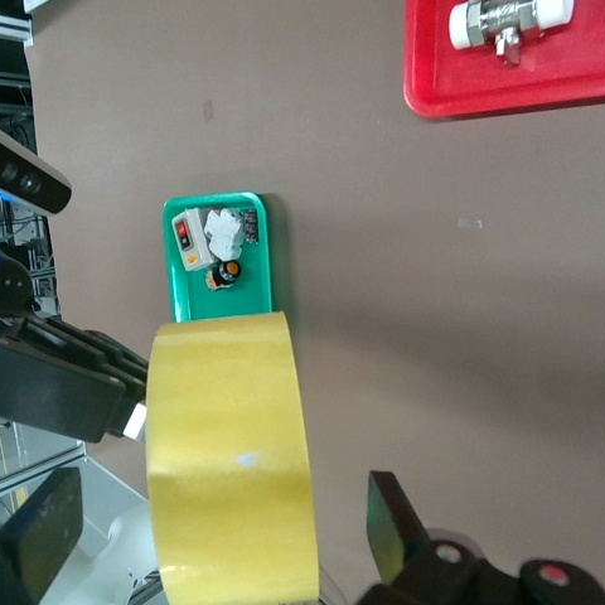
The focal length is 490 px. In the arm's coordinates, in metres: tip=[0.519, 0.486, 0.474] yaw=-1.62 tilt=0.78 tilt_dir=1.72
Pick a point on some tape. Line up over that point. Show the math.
Tape: at (227, 455)
Going straight down, the gripper lands at: (229, 481)
Offset right in the image ≈ 0.001 m
Offset up in the image ≈ 0.010 m
Image right, in the arm's axes = (cos(yaw), sin(yaw)) = (cos(-1.62), sin(-1.62)) = (-0.049, -0.999)
Image up, in the arm's axes = (-sin(yaw), cos(yaw)) = (0.999, -0.049)
Move = offset right × image right + offset up × image up = 0.001 × (-0.049, -0.999) + 0.010 × (0.999, -0.049) = (0.010, -0.001) m
Target = tip + move = (0.519, 0.486) + (0.010, -0.001) = (0.529, 0.485) m
Length of the move = √(0.010² + (-0.001)²) = 0.010 m
Already lined up (within 0.02 m)? 0.010 < 0.02, so yes
